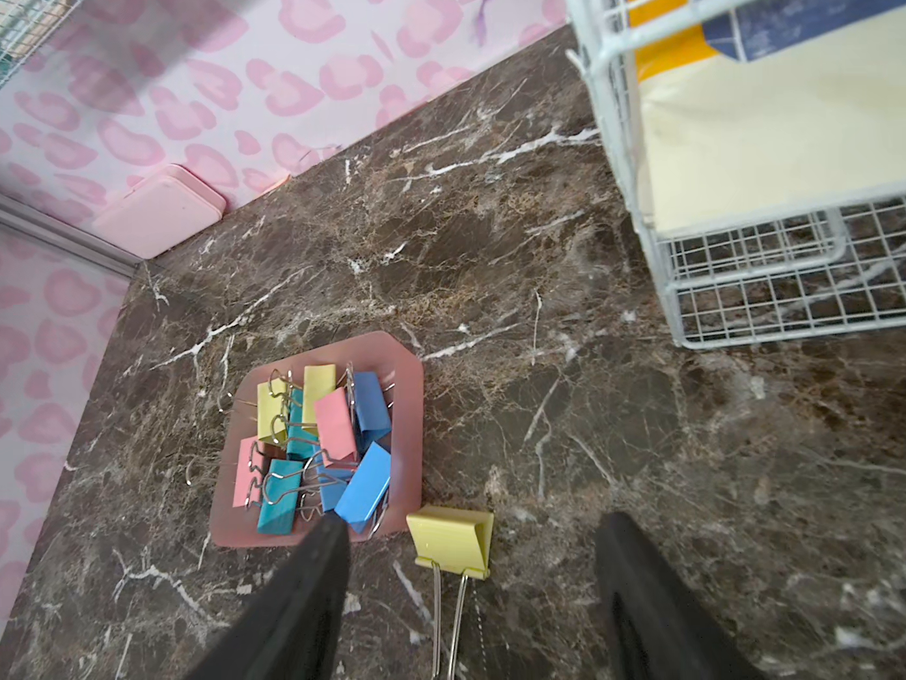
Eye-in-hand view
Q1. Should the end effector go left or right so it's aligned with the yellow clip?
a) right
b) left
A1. b)

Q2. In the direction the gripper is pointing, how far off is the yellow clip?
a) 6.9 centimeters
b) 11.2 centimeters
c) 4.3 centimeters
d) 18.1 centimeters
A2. b)

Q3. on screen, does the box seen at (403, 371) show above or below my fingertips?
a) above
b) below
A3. a)

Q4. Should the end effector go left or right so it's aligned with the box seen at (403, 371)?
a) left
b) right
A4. a)

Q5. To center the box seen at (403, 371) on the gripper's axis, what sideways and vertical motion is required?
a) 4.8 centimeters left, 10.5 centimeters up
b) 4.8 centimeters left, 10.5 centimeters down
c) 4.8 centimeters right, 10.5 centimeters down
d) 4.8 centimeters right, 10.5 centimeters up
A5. b)

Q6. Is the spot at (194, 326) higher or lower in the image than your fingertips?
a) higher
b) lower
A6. a)

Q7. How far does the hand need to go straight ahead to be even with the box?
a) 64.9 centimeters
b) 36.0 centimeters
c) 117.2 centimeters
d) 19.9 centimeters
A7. d)

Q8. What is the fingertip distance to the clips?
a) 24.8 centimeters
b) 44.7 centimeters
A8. a)

